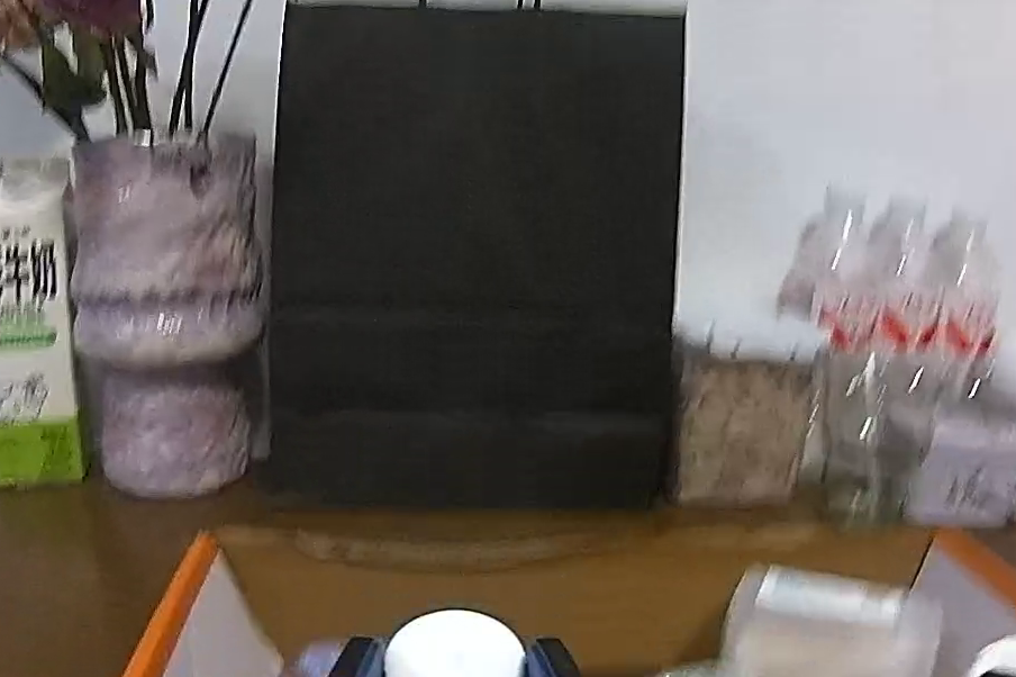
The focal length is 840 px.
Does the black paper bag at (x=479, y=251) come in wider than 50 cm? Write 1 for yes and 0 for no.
0

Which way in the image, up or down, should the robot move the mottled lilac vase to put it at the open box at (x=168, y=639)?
down

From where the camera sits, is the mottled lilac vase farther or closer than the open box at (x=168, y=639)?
farther

